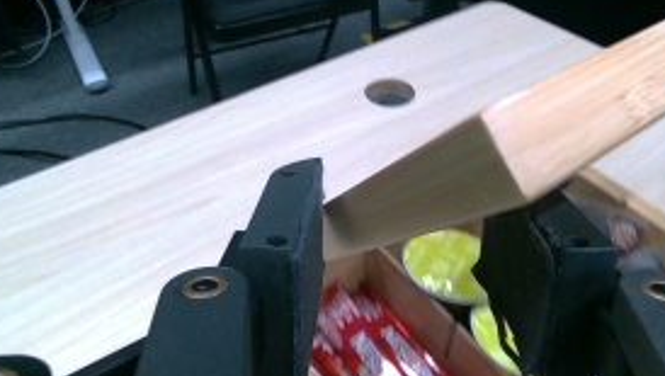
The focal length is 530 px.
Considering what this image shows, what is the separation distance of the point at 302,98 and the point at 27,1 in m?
1.760

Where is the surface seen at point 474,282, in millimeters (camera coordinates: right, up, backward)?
(72, -48, -262)

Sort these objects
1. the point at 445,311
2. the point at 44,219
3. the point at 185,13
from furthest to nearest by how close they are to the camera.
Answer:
1. the point at 185,13
2. the point at 44,219
3. the point at 445,311

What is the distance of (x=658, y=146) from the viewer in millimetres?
448

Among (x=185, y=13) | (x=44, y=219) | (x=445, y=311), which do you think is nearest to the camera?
(x=445, y=311)

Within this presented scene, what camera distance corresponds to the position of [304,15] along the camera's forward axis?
1.192 m

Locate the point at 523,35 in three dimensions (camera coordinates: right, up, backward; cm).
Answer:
(22.3, 17.9, -60.0)

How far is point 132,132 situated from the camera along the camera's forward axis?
59.57 inches

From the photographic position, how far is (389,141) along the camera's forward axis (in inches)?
18.32

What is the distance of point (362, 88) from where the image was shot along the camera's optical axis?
528 mm

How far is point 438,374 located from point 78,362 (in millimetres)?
213

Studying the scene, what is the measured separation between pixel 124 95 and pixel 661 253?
5.329ft

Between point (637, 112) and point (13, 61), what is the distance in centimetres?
210.6

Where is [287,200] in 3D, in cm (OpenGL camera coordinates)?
(-0.7, -0.2, -8.7)

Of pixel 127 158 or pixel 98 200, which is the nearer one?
pixel 98 200

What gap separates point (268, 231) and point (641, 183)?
1.410 feet

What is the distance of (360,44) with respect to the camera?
1825 mm

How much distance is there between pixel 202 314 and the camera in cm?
6.5

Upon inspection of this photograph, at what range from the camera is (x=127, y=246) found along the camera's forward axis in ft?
1.269

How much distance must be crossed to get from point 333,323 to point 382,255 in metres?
0.043

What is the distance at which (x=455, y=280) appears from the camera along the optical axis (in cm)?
26.2

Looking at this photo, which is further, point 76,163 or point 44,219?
point 76,163

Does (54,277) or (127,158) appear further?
(127,158)
